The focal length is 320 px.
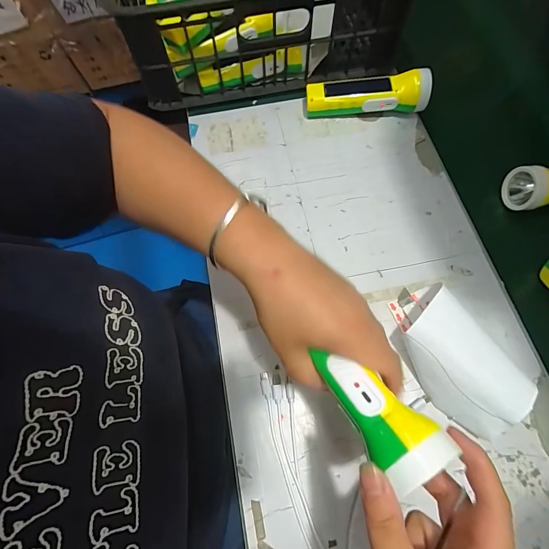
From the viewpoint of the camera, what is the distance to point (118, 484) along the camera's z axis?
0.171 m

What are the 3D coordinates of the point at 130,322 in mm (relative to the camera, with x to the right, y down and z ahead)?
(-93, 31, 204)

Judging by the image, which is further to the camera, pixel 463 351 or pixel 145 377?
pixel 463 351

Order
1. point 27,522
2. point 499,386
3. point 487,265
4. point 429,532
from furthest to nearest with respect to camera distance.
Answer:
point 487,265
point 499,386
point 429,532
point 27,522

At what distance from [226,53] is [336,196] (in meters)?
0.253

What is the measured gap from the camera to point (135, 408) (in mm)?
189

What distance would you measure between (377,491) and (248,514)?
0.175 metres

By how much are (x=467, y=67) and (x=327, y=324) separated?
0.935m

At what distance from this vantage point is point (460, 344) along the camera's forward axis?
0.299 metres

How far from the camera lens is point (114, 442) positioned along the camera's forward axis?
6.94 inches

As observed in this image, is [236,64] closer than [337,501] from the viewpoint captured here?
No

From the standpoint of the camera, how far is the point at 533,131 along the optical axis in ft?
2.474

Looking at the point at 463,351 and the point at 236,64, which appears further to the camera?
the point at 236,64

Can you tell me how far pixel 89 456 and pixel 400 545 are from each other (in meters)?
0.168

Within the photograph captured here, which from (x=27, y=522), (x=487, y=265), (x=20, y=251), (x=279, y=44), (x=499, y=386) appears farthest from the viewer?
(x=279, y=44)

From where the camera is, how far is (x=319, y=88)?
17.39 inches

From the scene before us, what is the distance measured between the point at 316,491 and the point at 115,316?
0.249m

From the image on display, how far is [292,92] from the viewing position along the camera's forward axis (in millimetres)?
479

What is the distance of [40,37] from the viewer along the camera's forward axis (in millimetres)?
634

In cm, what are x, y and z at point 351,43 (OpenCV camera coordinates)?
(11.8, -35.3, 48.2)

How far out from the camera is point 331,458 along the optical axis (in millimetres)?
307

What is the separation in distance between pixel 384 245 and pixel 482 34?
767mm

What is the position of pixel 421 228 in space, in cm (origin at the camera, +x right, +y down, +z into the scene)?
(18.5, -5.8, 39.8)
